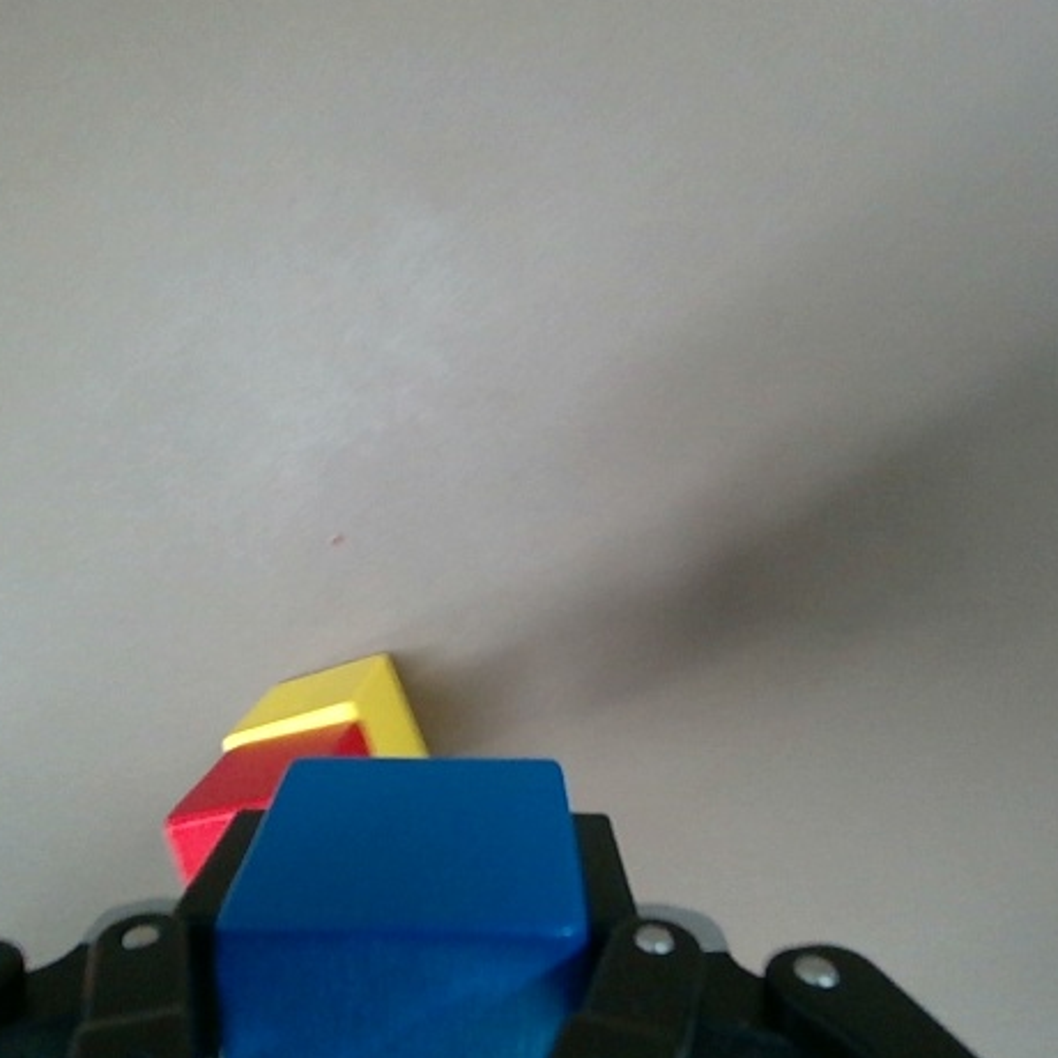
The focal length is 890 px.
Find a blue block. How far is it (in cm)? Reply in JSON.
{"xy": [401, 932], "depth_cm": 11.5}
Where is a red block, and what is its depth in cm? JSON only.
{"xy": [242, 783], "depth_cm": 27.2}
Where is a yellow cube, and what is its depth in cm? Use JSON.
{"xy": [359, 691], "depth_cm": 31.0}
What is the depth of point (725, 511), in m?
0.313
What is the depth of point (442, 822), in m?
0.139
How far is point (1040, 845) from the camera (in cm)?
32.4
